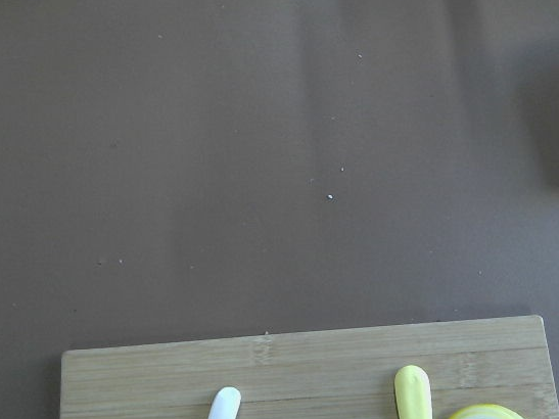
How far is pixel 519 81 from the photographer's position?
0.360 m

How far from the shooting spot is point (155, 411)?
1.035 feet

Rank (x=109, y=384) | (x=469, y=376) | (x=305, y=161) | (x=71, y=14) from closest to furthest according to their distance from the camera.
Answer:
(x=469, y=376)
(x=109, y=384)
(x=305, y=161)
(x=71, y=14)

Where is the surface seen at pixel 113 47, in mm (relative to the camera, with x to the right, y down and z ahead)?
(-140, -137, 406)

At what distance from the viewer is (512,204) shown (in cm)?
33.9

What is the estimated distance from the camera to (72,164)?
0.385 m

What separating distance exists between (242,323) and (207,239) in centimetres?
6.8

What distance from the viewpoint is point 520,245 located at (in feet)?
1.088

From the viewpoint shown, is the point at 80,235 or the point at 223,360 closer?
the point at 223,360

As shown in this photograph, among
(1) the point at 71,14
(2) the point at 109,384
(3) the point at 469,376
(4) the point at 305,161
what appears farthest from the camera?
(1) the point at 71,14

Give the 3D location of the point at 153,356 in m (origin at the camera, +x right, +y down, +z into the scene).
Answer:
(-0.086, 0.101, 0.325)

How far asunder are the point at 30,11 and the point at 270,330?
1.142 feet

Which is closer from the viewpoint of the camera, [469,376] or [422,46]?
[469,376]

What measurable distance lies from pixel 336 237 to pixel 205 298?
0.349 feet

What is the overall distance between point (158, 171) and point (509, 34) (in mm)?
297

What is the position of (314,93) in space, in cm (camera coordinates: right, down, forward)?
(2.8, -9.2, 37.7)

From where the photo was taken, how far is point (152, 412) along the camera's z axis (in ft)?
1.036

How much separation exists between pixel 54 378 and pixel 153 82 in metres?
0.241

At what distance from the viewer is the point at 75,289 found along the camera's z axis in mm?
360

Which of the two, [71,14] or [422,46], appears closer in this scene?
[422,46]

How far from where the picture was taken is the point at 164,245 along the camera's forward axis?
1.183 ft

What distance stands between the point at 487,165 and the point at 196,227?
22.3 cm

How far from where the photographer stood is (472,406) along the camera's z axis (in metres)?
0.289
